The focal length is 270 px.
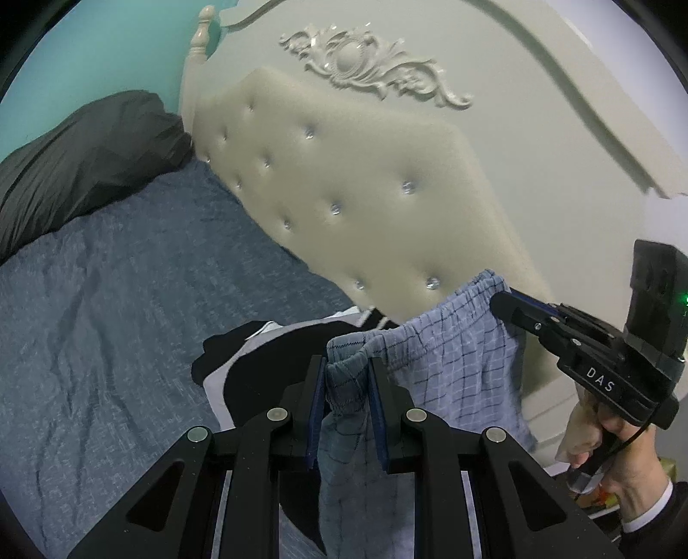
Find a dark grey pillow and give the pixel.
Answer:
(76, 158)

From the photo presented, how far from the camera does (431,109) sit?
26.3cm

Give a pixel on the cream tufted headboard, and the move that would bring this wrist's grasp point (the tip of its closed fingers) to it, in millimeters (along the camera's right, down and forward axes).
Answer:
(366, 194), offset (30, -180, 241)

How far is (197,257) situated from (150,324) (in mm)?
166

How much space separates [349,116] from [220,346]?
1.203ft

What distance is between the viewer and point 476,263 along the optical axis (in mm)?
310

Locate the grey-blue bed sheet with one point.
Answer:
(108, 302)

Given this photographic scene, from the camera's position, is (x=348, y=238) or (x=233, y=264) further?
(x=233, y=264)

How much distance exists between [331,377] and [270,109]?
19.72 inches

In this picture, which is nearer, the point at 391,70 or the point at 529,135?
the point at 529,135

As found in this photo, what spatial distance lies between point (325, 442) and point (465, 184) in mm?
304

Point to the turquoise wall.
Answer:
(108, 47)

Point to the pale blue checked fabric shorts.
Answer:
(455,364)

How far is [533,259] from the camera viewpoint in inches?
10.56

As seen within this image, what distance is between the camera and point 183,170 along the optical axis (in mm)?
580

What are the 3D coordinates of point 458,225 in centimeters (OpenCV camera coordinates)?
(14.2, -8.4, 30.5)

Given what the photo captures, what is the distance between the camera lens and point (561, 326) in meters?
0.124

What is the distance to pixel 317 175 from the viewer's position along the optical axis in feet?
1.339

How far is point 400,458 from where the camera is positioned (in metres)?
0.063

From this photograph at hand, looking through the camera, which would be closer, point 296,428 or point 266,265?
point 296,428

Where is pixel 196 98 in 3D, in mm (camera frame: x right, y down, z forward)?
(-464, -605, 559)

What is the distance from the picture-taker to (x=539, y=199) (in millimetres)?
233
